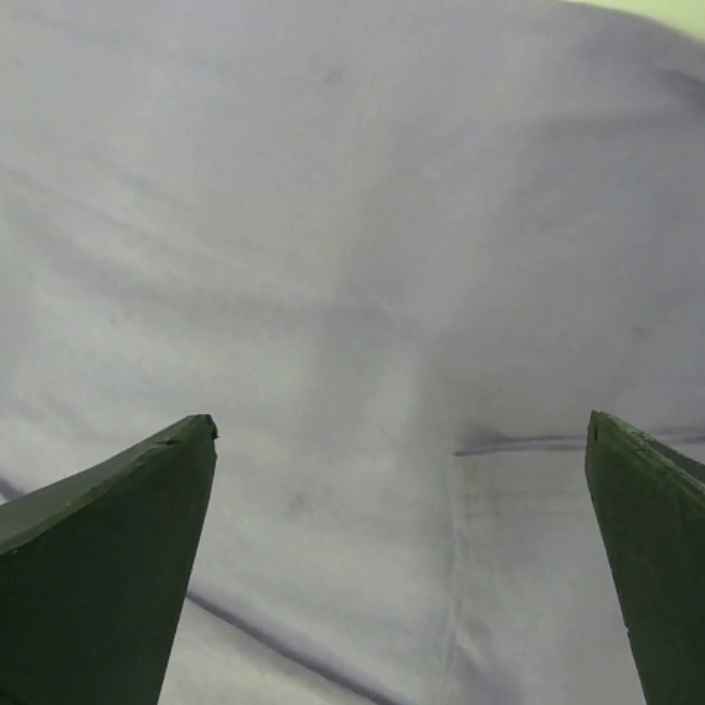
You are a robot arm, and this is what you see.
<question>My fingers vs the fabric at (391, 231): how far apart, left to right?</question>
<answer>The lateral shift required before the jaws line up with the fabric at (391, 231) is 0.3 cm to the left.</answer>
<question>What's the remaining forward stroke to the fabric at (391, 231)?</question>
<answer>The forward offset of the fabric at (391, 231) from the gripper's fingertips along the gripper's pointing direction is 9.6 cm.</answer>
